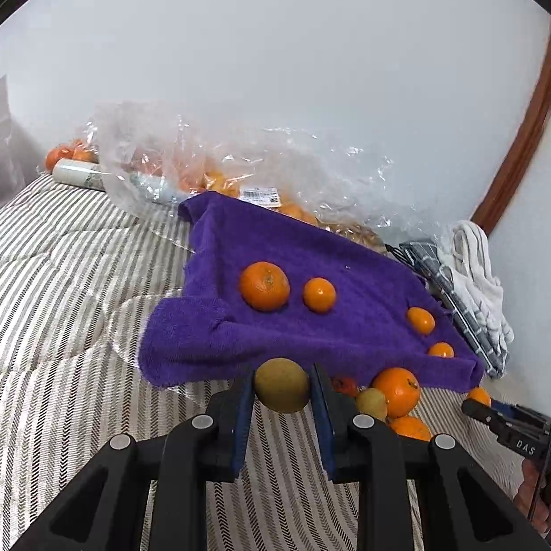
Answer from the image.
width across the smaller orange near (319,291) (m):
0.03
camera range to the purple towel (m):
0.14
